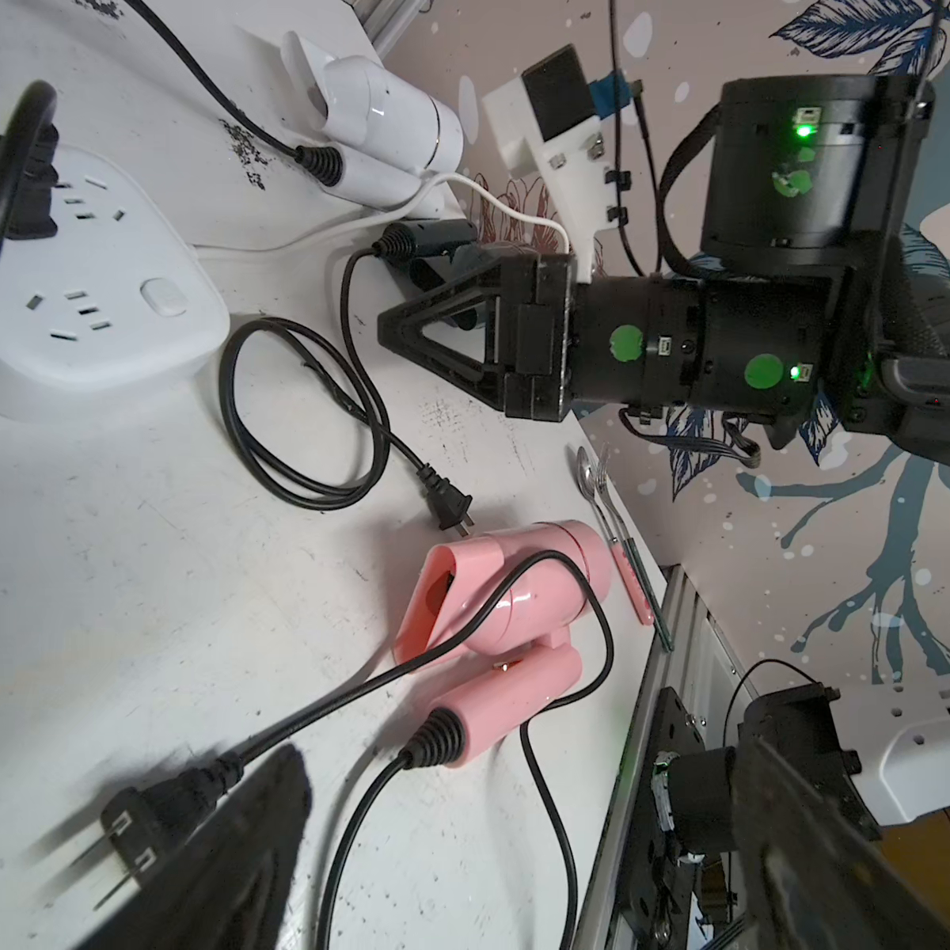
1. Relative to the gripper's fingertips, which is closer, the black plug at pixel column 153, row 819 or the pink blow dryer at pixel column 522, row 635? Answer in JSON.
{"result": "black plug"}
2. which direction in depth does the power strip at pixel column 105, row 314 travel to get to the pink blow dryer at pixel column 522, row 635: farther from the camera or closer to it? Answer in JSON.
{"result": "farther"}
3. Toward the pink blow dryer at pixel column 522, row 635: must the power strip at pixel column 105, row 314 shift left or right in the frame? Answer in JSON.
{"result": "right"}
4. In this image, which way should the gripper move vertically to get closer to the power strip at pixel column 105, row 314? Answer up or down. Answer in JSON.
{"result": "up"}
